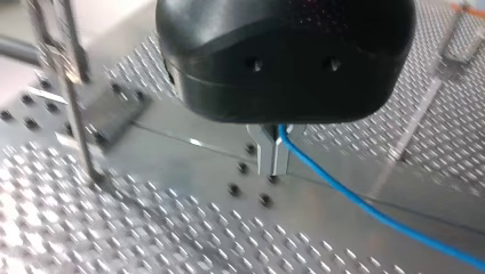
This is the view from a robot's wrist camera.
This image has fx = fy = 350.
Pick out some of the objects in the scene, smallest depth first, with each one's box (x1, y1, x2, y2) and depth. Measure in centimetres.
metal rod: [54, 0, 88, 82]; 21.9 cm
metal rod: [56, 56, 100, 182]; 26.4 cm
black bolt: [260, 193, 272, 207]; 31.8 cm
black bolt: [228, 183, 240, 196]; 32.6 cm
black bolt: [237, 162, 248, 175]; 34.4 cm
black bolt: [24, 118, 39, 130]; 34.4 cm
black bolt: [93, 131, 106, 145]; 34.4 cm
black bolt: [0, 111, 13, 121]; 34.7 cm
black bolt: [245, 144, 256, 155]; 36.5 cm
black bolt: [46, 102, 58, 113]; 36.7 cm
black bolt: [21, 95, 33, 105]; 37.0 cm
metal rod: [390, 78, 443, 160]; 39.3 cm
black bolt: [40, 79, 51, 90]; 39.3 cm
metal rod: [0, 35, 40, 66]; 49.2 cm

